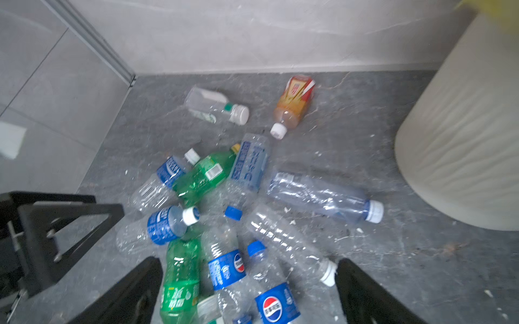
Query: Sweeping across the image from its left edge, which of the green bottle @ <209, 172> or the orange-labelled bottle @ <294, 100> would the gripper draw level with first?
Result: The green bottle.
Query: From the camera's spot, on which side of the orange-labelled bottle @ <294, 100> should I tell someone to look for the green bottle @ <209, 172>, left or right?
Result: Left.
